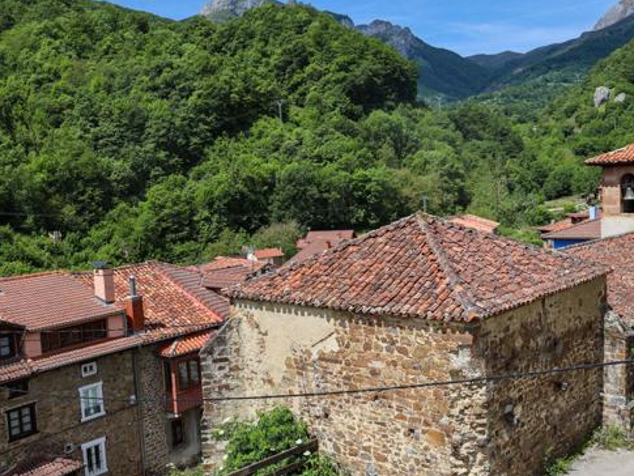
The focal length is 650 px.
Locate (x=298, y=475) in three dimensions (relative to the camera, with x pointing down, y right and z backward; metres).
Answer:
(4.23, -0.33, -11.47)

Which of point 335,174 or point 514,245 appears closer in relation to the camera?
point 514,245

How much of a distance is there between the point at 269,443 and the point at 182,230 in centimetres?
4537

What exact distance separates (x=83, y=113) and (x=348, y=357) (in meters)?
58.3

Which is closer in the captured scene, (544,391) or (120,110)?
(544,391)

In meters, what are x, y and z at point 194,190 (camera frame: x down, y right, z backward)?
(-4.33, -11.15, -58.51)

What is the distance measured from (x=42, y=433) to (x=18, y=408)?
1.18m

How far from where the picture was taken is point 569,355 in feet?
40.5

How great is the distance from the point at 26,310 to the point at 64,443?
177 inches

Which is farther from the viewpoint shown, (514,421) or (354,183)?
(354,183)

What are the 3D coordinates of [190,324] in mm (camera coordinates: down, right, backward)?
(3287, -4794, -24320)

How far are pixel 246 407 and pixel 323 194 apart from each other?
4913cm

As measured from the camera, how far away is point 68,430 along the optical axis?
68.5 ft

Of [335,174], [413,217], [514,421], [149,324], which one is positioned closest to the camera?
[514,421]

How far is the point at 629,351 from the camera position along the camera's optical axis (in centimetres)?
1386

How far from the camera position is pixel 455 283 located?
10.5m

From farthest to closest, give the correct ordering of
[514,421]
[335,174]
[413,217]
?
[335,174], [413,217], [514,421]

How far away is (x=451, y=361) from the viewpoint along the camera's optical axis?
32.4ft

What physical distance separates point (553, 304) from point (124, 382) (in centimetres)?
1594

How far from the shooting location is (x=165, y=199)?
55194 millimetres

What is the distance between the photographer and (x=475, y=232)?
1281 centimetres

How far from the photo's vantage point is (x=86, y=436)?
70.1 feet

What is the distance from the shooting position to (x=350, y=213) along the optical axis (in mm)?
62773
